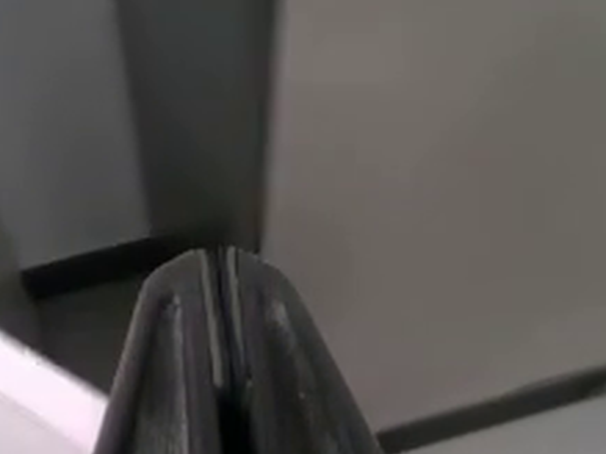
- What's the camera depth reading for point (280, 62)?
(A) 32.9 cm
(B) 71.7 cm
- (A) 32.9 cm
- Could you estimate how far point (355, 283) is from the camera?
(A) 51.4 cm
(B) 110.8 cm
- (A) 51.4 cm
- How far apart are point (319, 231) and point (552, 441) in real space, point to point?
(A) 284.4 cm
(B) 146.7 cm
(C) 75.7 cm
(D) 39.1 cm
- (C) 75.7 cm
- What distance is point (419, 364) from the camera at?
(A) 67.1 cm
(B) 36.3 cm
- (A) 67.1 cm
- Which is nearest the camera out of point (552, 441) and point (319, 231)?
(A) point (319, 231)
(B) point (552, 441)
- (A) point (319, 231)
